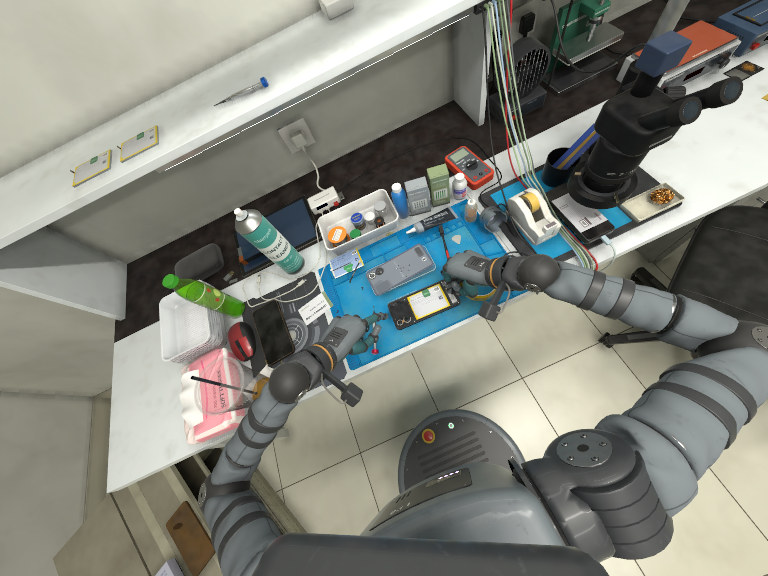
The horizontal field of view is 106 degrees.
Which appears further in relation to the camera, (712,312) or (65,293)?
(65,293)

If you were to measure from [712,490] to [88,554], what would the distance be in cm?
211.7

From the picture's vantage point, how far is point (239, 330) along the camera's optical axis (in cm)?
74.7

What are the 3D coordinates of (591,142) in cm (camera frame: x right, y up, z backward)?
(46.5, 32.6, -65.3)

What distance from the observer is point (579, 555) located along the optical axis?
0.448 ft

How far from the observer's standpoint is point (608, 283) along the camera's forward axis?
0.42 metres

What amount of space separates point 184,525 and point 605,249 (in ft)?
4.73

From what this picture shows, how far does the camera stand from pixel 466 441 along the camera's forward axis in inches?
40.33

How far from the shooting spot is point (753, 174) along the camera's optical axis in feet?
2.12

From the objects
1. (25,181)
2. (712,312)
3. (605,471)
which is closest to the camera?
(605,471)

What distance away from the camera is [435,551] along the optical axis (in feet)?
0.48

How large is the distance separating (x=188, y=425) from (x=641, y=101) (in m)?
1.08

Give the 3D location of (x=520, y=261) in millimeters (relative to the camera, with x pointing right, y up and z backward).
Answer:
(237, 46, -506)

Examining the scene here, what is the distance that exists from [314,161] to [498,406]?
3.924ft

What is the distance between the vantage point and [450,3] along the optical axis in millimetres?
543

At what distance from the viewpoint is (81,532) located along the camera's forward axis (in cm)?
100.7

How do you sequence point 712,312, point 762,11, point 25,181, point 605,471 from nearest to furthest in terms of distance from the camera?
point 605,471 → point 712,312 → point 25,181 → point 762,11

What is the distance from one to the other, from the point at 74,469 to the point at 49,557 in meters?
0.33

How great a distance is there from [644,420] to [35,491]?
2.15m

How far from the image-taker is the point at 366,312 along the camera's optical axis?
72.2 centimetres

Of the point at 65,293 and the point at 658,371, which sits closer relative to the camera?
the point at 65,293

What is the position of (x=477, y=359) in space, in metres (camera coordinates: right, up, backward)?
(0.427, -0.326, -1.331)
